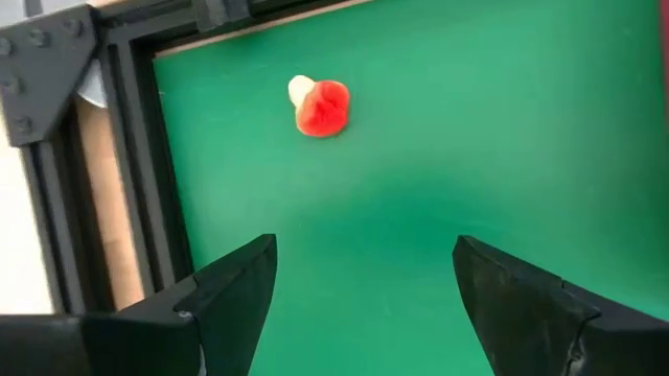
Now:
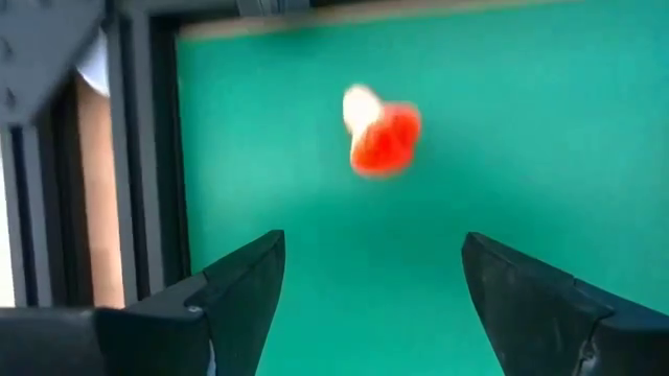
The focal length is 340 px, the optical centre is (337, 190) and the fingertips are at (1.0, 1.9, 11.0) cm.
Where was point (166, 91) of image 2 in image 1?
[151, 102]
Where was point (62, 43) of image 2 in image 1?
[65, 74]
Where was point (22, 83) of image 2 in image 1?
[36, 110]
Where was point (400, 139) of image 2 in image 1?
[332, 103]
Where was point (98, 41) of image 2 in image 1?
[93, 68]
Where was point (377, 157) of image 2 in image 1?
[317, 120]
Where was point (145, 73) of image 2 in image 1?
[133, 87]
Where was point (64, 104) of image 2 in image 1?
[69, 123]
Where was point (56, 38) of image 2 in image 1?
[60, 71]
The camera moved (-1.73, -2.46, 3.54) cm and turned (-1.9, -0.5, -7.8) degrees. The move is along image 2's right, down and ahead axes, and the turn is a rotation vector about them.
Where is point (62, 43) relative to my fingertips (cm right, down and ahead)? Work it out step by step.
In image 1: (65, 74)
Lens distortion: small
Without the rotation = (65, 74) rotated by (1.9, 0.5, 7.8) degrees = (85, 26)
Shift in x = 85 - 62 = 23 px
Pixels from centre = 85 - 337 = -252 px
Depth = (focal length * move right - pixels from centre * move ahead) / shift = (340 * (-1.73) - (-252) * 3.54) / 23 = (-588.2 - (-892.08)) / 23 = 303.88 / 23 = 13.2 cm
Right of the camera ≈ -10.8 cm
Down from the camera ≈ -5.8 cm
Offset = (right, down, depth) - fingertips = (-10.8, -5.8, 13.2) - (1.0, 1.9, 11.0) = (-11.8, -7.7, 2.2) cm
Between the fingers? no
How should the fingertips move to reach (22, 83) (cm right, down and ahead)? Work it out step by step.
In image 1: (36, 110)
Lens distortion: small
Without the rotation = (36, 110) rotated by (1.9, 0.5, 7.8) degrees = (53, 58)
Shift in x = 53 - 22 = 31 px
Pixels from centre = 53 - 337 = -284 px
Depth = (focal length * move right - pixels from centre * move ahead) / shift = (340 * (-1.73) - (-284) * 3.54) / 31 = (-588.2 - (-1005.36)) / 31 = 417.16 / 31 = 13.5 cm
Right of the camera ≈ -12.7 cm
Down from the camera ≈ -4.4 cm
Offset = (right, down, depth) - fingertips = (-12.7, -4.4, 13.5) - (1.0, 1.9, 11.0) = (-13.7, -6.3, 2.5) cm
Between the fingers? no
